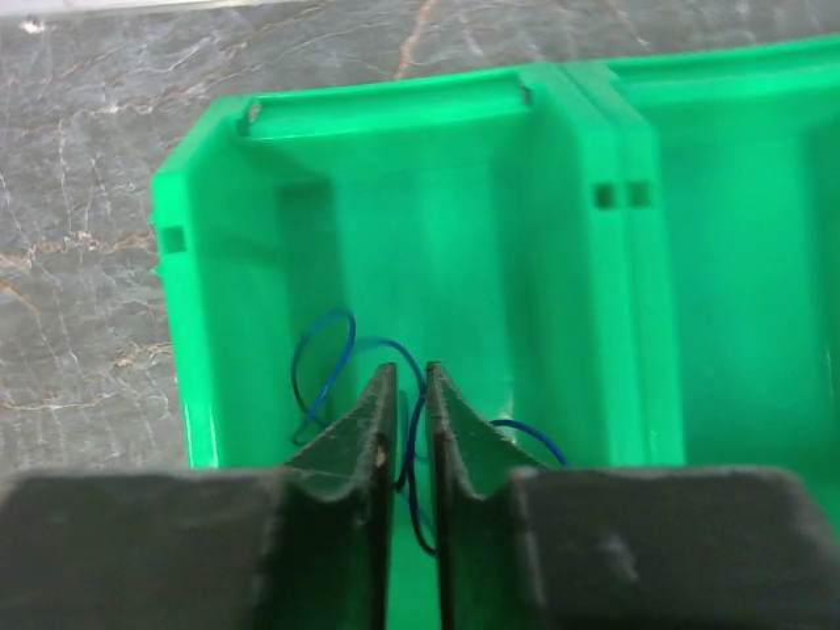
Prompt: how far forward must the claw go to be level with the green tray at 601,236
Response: 0.6 in

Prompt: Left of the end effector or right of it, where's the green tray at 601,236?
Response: right

